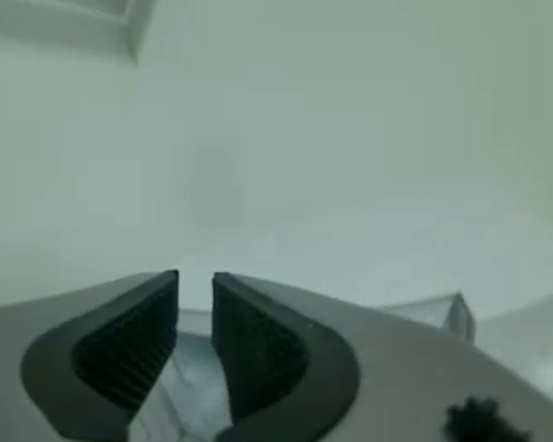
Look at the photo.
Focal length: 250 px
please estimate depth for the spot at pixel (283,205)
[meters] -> 0.559
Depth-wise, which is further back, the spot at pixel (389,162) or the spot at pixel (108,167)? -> spot at pixel (108,167)
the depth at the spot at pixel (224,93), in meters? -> 0.530
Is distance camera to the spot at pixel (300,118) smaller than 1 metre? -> Yes
